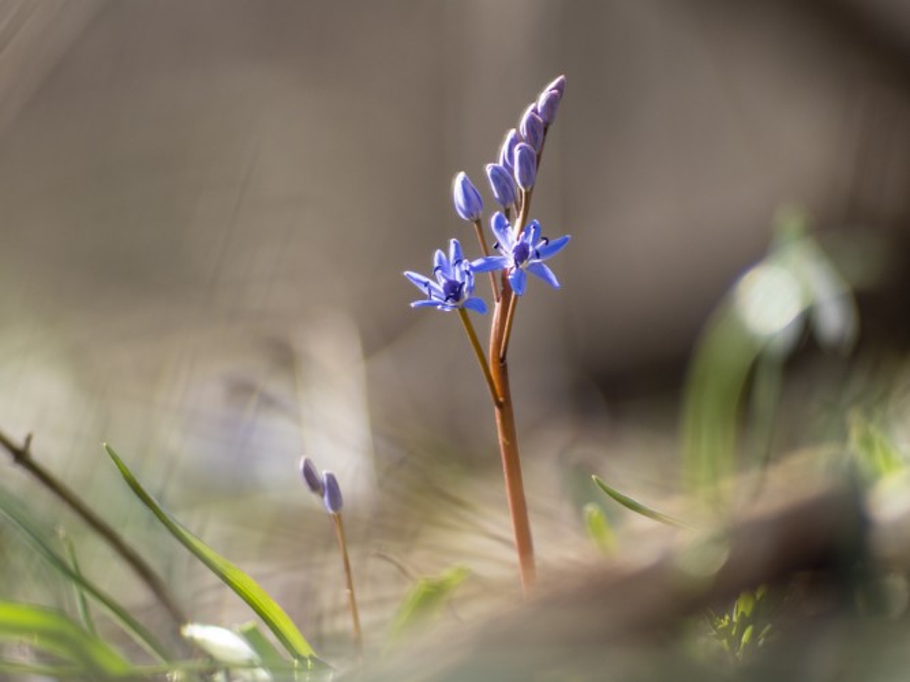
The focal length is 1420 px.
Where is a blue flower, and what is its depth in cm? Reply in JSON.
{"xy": [520, 254], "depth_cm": 28.4}
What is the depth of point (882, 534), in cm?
25.4
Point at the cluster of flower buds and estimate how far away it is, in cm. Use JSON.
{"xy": [508, 199], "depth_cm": 29.7}
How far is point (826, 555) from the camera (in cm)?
25.7
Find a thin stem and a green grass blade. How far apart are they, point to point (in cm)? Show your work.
Thin stem: at (512, 445), depth ≈ 29.1 cm
Green grass blade: at (224, 569), depth ≈ 28.3 cm
Difference across the image ≈ 6.2 cm
Depth difference = 29.1 - 28.3 = 0.8 cm
Total distance = √(difference across the image² + depth difference²) = √(6.2² + 0.8²) = 6.3 cm
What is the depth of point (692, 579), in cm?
25.1
